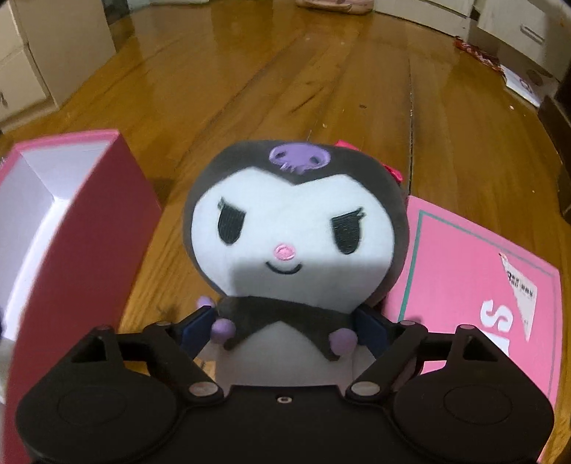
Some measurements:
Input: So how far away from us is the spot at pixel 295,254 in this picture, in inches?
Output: 4.5in
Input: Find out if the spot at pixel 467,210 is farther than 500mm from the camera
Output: No
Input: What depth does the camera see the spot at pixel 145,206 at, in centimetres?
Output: 23.3cm
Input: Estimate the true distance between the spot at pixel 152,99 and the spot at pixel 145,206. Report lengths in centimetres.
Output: 27.7cm
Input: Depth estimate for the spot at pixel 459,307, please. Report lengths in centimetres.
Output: 16.4cm
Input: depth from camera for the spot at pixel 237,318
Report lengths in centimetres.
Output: 12.0cm
